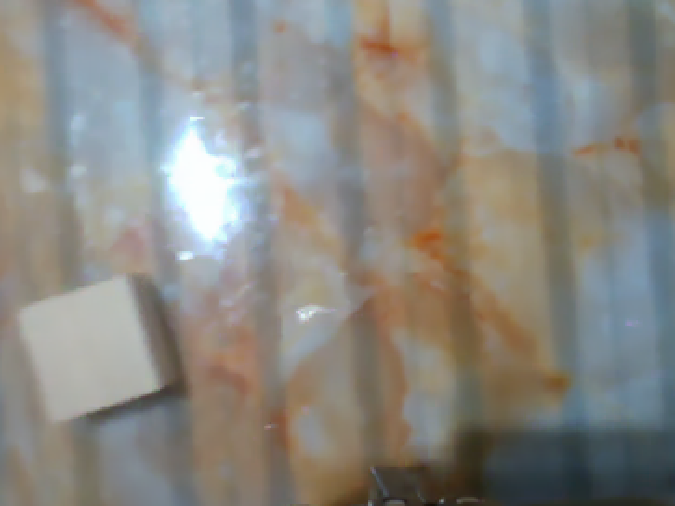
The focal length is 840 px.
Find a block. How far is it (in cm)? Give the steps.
Location: (93, 328)
Edges: (80, 289), (118, 404)
Size in the image = √((118 − 80)² + (404 − 289)²) = 121 px
True size ≈ 5.0 cm
Distance = focal length × true size ÷ size in the image = 840 × 5.0 ÷ 121 = 34.7 cm
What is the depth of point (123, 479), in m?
0.397
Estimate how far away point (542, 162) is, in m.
0.387
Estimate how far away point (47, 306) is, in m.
0.351
